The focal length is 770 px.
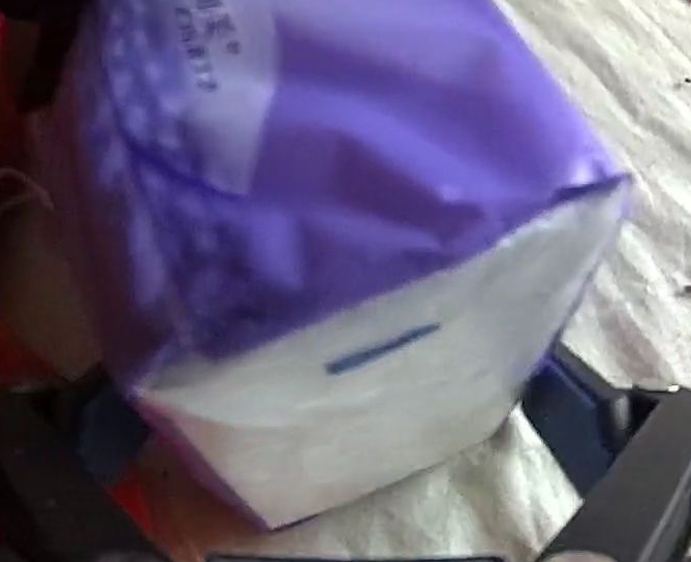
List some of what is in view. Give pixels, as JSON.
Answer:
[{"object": "purple tissue pack", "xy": [323, 134]}]

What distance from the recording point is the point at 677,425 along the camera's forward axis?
0.091 meters

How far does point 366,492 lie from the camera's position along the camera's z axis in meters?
0.145

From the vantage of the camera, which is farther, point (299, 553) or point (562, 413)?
point (299, 553)

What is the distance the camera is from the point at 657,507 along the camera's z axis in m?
0.074

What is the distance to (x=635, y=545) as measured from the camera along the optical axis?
6.8 centimetres

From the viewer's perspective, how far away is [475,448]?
0.149m

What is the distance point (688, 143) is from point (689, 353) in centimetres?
5.5

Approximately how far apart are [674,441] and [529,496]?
0.061 meters

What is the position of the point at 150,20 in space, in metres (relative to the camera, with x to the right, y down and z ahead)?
(-0.025, -0.032, 0.091)

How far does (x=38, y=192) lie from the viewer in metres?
0.184

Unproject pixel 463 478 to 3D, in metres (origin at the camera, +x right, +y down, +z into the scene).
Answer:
(0.023, 0.039, 0.147)

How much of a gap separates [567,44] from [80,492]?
0.166 m

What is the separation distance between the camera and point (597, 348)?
15.5cm

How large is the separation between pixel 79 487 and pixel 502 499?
9.0 centimetres

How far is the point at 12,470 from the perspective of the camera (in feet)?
0.263

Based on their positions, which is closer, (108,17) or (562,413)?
(108,17)
